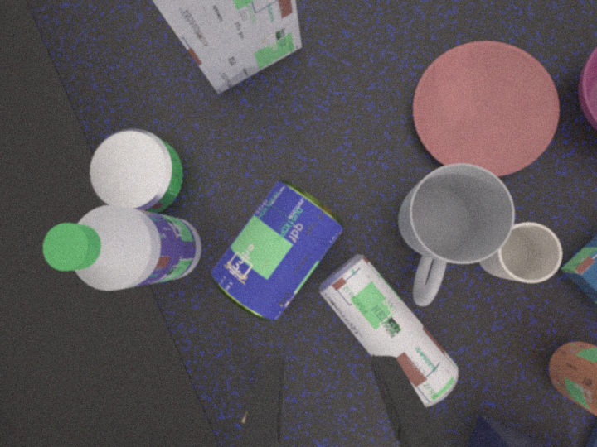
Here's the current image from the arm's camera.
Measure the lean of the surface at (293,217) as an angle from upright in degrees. 89°
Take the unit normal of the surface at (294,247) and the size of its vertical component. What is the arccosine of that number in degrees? 22°
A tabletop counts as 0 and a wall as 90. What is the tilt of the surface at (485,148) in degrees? 0°
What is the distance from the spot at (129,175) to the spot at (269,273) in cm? 17 centimetres
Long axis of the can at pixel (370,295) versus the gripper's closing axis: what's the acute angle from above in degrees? 51°
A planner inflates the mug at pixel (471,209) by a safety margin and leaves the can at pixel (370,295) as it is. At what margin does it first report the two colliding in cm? 1 centimetre
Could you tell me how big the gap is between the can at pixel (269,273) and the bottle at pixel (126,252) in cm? 3 centimetres
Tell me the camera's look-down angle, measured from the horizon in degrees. 83°
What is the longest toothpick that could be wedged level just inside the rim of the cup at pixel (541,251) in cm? 5 centimetres
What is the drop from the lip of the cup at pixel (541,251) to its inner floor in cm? 5 centimetres
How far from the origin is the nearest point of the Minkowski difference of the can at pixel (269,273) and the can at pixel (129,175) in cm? 9 centimetres
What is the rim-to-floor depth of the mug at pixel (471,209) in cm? 7 centimetres
